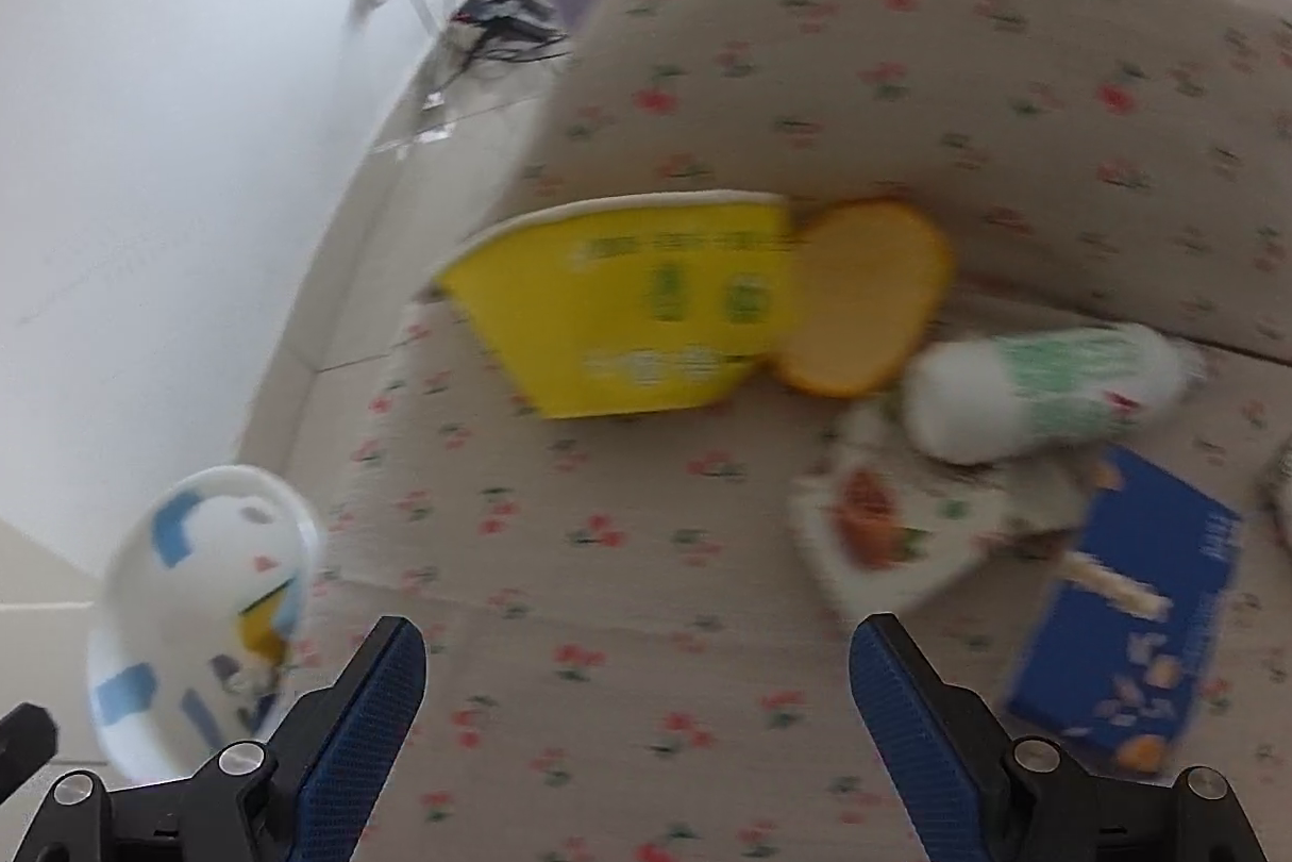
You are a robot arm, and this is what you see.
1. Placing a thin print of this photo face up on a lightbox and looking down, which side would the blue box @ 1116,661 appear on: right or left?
right
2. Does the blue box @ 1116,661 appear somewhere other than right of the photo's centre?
no
